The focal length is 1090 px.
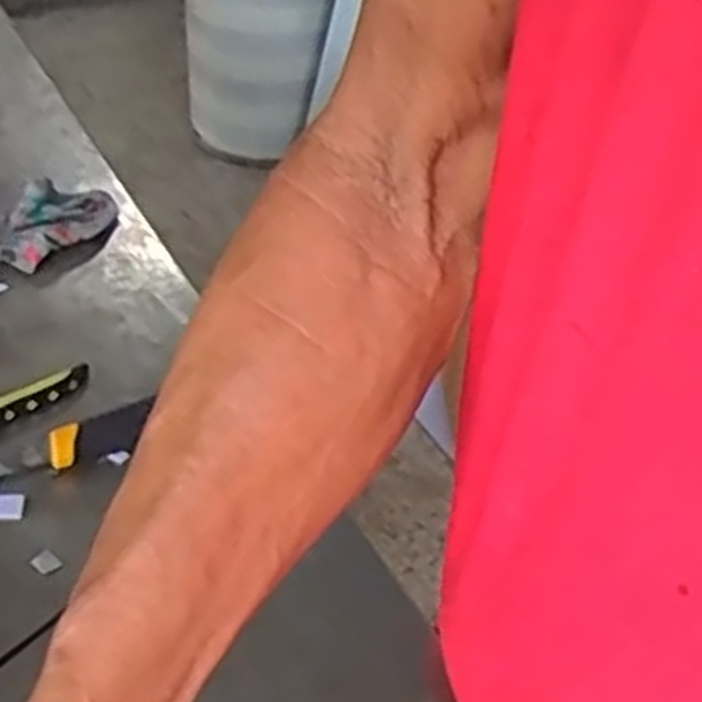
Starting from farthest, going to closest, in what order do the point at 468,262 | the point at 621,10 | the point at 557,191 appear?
the point at 468,262
the point at 557,191
the point at 621,10

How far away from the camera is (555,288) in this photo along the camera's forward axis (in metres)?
0.279

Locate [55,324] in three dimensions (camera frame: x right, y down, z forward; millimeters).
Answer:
(-232, -20, 862)

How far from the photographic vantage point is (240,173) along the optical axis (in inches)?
110.23

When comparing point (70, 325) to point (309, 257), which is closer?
point (309, 257)

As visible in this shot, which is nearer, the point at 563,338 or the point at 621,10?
the point at 621,10

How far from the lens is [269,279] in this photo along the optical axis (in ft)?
1.136

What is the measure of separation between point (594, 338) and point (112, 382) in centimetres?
57.2

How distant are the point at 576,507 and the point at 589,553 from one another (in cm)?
1.3

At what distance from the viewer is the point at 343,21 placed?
2612 millimetres

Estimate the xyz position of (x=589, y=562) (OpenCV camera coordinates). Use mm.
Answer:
(64, 57, 289)

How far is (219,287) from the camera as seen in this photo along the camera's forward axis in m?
0.349

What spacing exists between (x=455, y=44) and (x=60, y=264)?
0.670 m

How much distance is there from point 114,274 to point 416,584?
46.1 centimetres

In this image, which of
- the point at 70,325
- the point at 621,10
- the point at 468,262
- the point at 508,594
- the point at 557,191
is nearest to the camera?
the point at 621,10

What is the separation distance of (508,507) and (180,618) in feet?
0.339

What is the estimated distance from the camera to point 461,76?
1.073 ft

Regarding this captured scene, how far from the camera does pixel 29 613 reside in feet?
2.016

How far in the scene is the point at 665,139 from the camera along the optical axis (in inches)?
9.23

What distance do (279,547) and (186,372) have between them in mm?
62

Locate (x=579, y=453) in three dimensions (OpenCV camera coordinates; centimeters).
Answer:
(6.0, 2.7, 28.4)

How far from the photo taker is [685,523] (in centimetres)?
25.1

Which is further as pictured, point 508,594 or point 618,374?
point 508,594
